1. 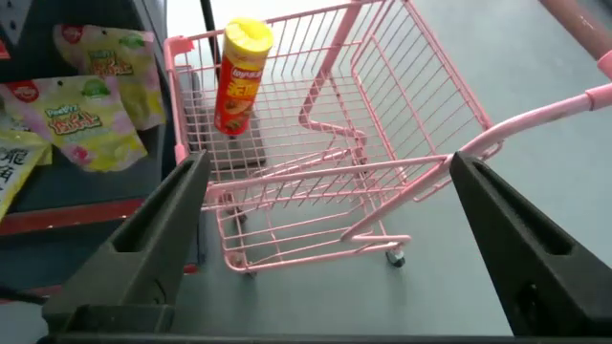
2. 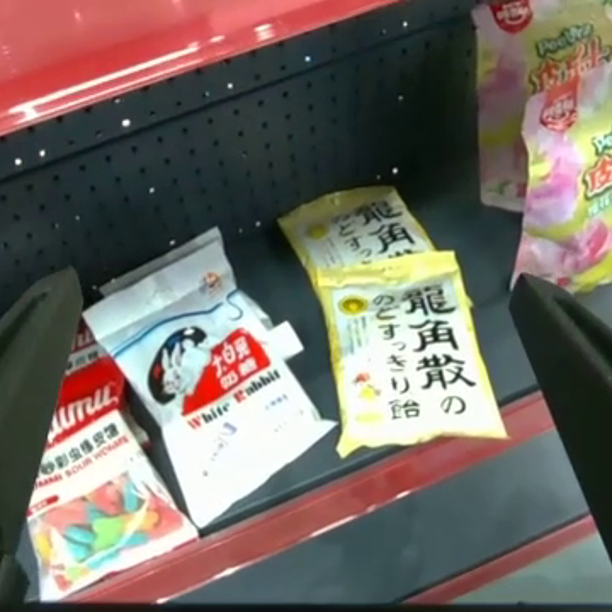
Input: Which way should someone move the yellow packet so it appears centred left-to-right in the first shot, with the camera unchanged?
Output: right
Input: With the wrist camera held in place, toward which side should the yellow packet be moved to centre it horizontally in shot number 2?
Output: left
